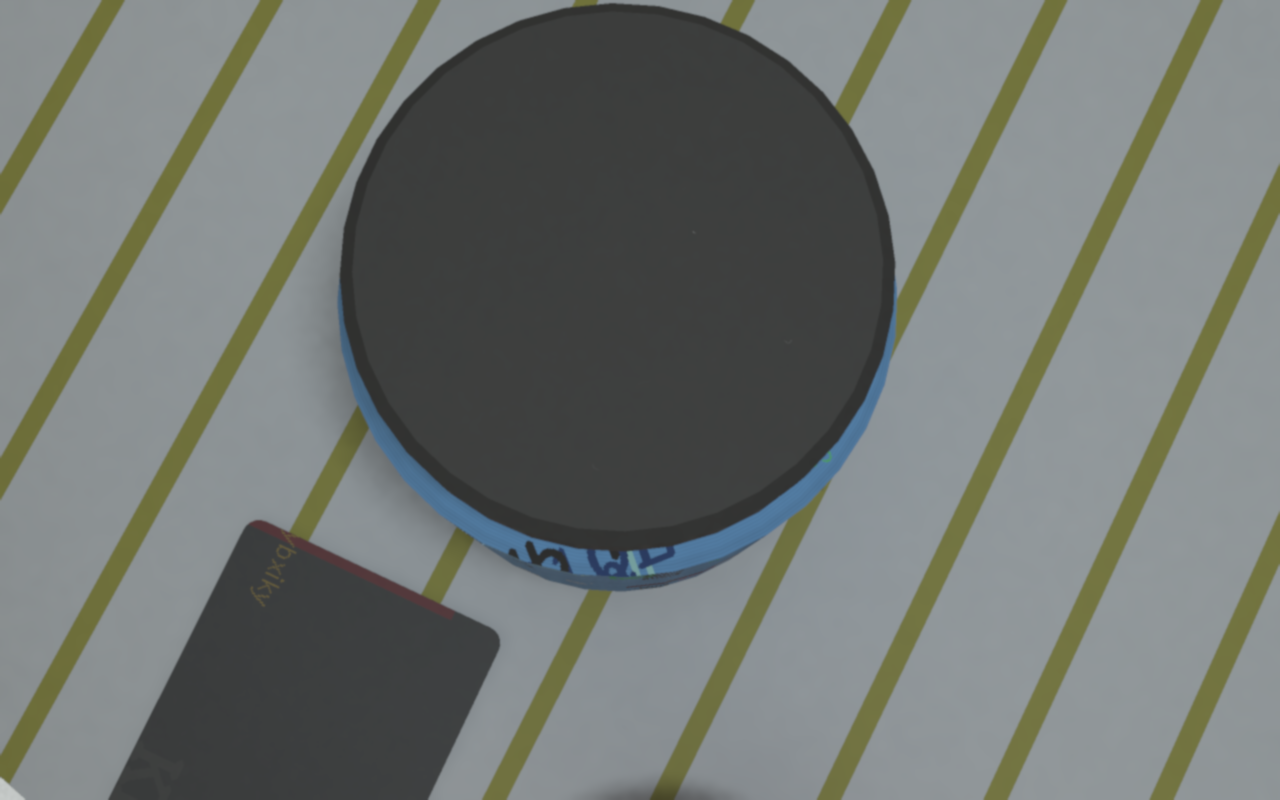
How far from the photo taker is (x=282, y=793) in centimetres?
31.2

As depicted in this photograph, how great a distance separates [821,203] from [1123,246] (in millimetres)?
127

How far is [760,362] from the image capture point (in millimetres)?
222

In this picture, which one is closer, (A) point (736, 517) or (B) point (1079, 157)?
(A) point (736, 517)

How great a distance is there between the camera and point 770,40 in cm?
33.5

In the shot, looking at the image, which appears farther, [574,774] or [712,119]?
[574,774]

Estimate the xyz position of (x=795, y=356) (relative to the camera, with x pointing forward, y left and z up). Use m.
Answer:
(0.222, -0.021, 0.006)

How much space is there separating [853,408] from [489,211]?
55 mm

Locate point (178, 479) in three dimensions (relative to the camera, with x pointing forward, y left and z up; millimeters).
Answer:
(321, 89, -15)

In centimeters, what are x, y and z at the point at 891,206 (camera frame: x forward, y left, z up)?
(33.1, -5.0, 3.8)

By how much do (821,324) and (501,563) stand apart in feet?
0.385

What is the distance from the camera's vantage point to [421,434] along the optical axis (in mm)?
219

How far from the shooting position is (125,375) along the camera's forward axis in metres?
0.324

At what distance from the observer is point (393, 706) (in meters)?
0.314

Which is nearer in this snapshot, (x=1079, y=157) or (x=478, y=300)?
(x=478, y=300)

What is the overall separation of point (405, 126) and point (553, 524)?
0.057 meters

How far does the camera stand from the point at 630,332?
8.73 inches

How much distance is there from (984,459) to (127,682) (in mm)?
169

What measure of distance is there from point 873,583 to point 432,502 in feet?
0.370

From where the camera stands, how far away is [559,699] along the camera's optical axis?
1.037ft

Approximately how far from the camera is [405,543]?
320 mm
